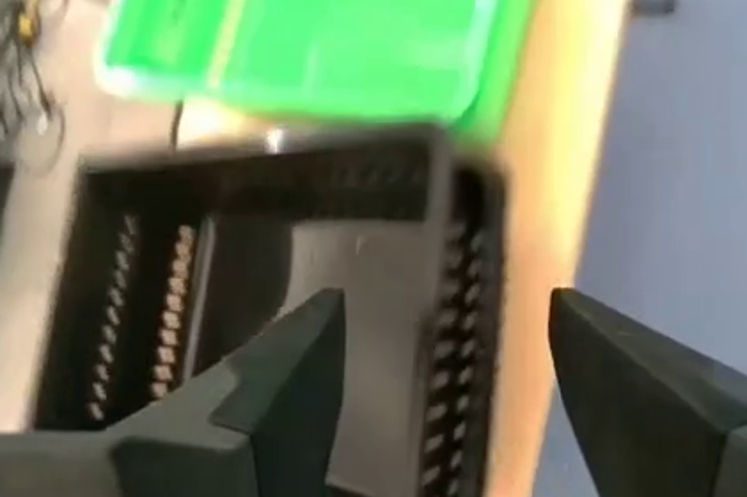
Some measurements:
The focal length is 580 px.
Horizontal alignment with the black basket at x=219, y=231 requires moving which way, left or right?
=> left
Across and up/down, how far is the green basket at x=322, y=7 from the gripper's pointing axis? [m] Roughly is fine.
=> It's 0.04 m to the left and 0.06 m up in the gripper's frame.
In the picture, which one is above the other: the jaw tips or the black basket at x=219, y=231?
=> In the picture, the black basket at x=219, y=231 is above the jaw tips.
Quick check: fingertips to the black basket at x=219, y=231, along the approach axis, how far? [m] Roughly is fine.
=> That'd be 0.13 m.
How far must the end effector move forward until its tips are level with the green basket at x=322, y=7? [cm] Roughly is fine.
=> Roughly 17 cm ahead of the tips.
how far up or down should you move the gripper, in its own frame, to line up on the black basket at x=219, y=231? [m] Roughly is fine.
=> It's 0.03 m down in the gripper's frame.
